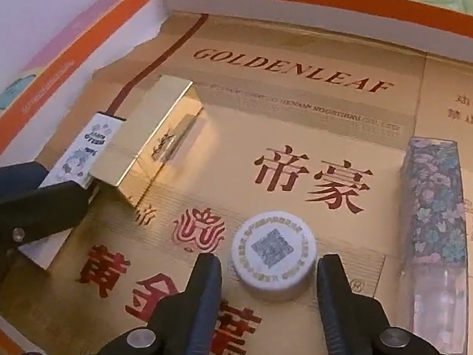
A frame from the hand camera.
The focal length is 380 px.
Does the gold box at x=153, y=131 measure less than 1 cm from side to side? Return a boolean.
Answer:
False
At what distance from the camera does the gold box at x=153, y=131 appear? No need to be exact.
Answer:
It's roughly 15 cm from the lens.
